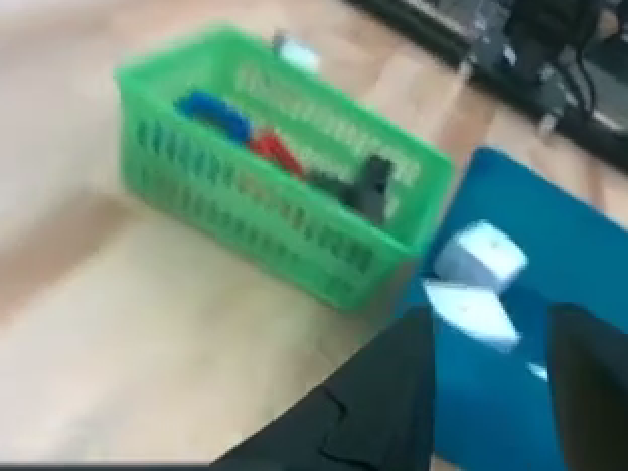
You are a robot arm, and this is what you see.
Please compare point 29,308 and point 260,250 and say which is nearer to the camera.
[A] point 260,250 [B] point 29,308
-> B
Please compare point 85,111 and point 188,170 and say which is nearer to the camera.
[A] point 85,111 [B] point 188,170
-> B
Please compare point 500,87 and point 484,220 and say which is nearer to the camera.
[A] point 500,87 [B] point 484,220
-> B
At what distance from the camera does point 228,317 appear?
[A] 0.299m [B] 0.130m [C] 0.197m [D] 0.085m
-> A
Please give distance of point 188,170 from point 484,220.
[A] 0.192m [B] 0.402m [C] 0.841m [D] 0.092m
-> A
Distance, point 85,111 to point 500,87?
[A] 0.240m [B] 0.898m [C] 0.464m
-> C
